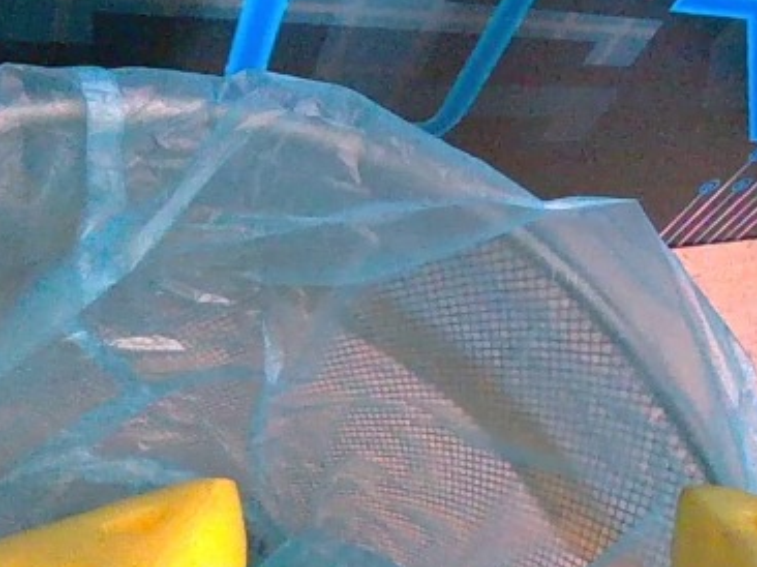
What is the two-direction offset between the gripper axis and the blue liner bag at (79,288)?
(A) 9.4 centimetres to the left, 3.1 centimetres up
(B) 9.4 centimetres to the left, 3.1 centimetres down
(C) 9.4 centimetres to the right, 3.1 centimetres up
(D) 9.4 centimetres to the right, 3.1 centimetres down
B
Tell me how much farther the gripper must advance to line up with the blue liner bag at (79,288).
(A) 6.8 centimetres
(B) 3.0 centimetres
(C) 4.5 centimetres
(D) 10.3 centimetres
D
